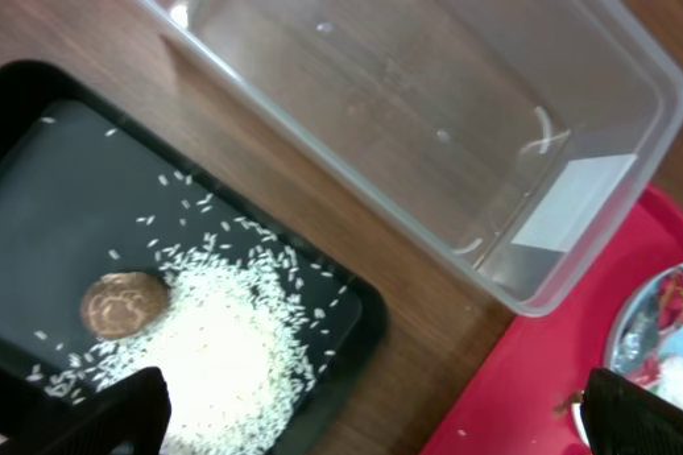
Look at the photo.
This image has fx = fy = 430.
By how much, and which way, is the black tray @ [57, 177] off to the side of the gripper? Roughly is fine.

Left 21 cm.

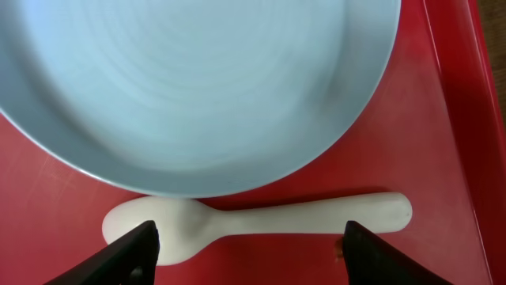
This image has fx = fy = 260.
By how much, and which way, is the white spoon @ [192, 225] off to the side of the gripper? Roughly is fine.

Left 3 cm.

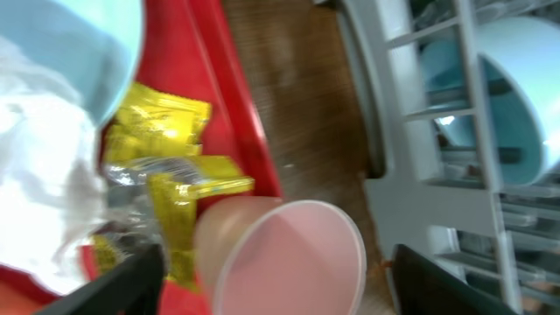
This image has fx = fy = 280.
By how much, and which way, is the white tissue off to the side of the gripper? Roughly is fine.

Left 9 cm.

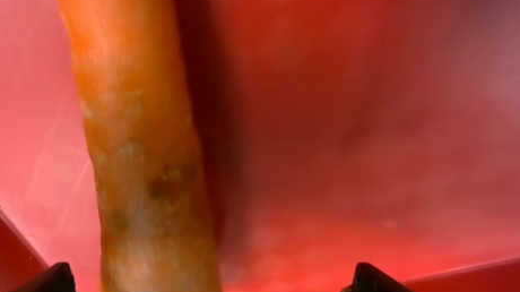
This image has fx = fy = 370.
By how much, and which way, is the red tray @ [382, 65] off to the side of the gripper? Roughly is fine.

Right 5 cm.

